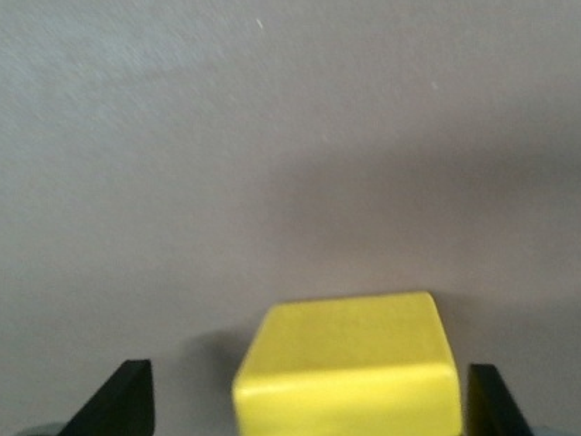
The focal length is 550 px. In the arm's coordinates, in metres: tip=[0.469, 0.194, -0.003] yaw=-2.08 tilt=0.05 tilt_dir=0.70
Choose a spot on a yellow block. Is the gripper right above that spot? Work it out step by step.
Yellow block: pixel (349, 397)
Spot straight below the gripper: (315, 378)
Gap right in the image ≈ 0.013 m
Gap up in the image ≈ 0.018 m (measured parallel to the ground, though from here the point appears below the landing spot)
Image right, in the arm's axes = (cos(yaw), sin(yaw)) = (cos(-2.08), sin(-2.08)) = (-0.487, -0.873)
Image up, in the arm's axes = (-sin(yaw), cos(yaw)) = (0.873, -0.487)
Move = gap right × image right + gap up × image up = 0.013 × (-0.487, -0.873) + 0.018 × (0.873, -0.487) = (0.009, -0.020) m
New position = tip + move = (0.469, 0.194) + (0.009, -0.020) = (0.478, 0.174) m
Distance to move = √(0.009² + (-0.020)²) = 0.022 m
Lined up (within 0.02 m)? 0.022 ≥ 0.02, so no
